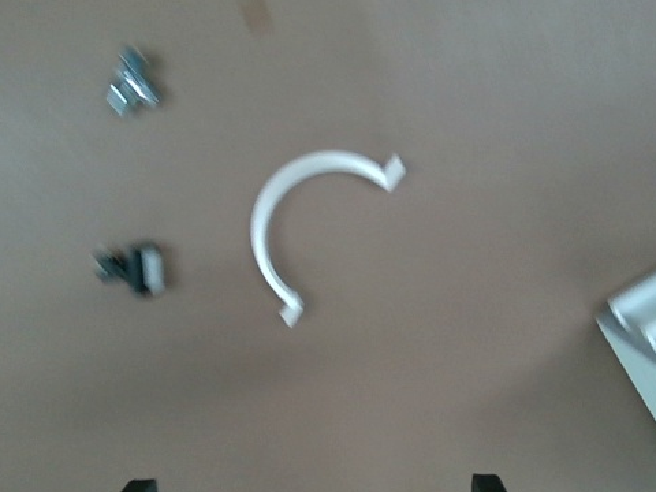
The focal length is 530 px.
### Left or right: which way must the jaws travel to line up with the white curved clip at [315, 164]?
left

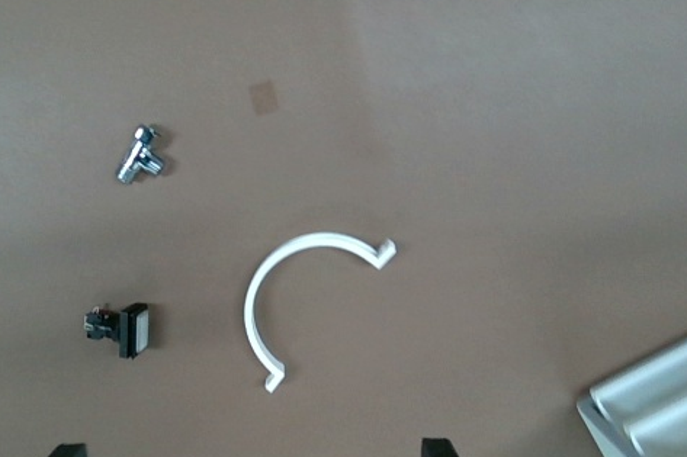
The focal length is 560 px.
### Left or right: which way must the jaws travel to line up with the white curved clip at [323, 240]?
right

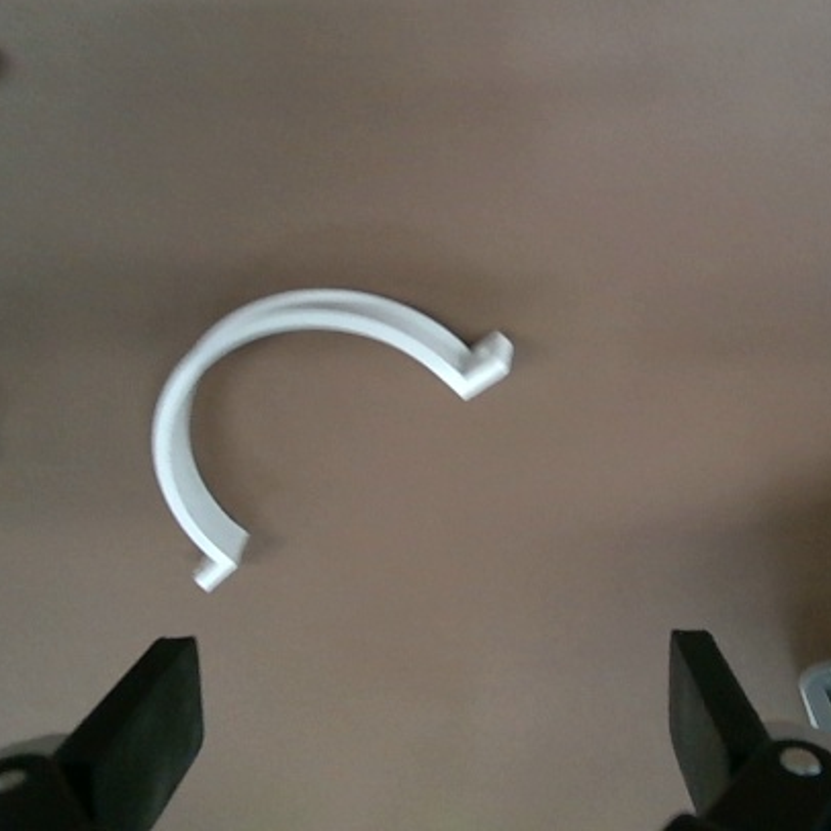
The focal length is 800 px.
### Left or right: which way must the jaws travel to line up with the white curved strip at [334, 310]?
left

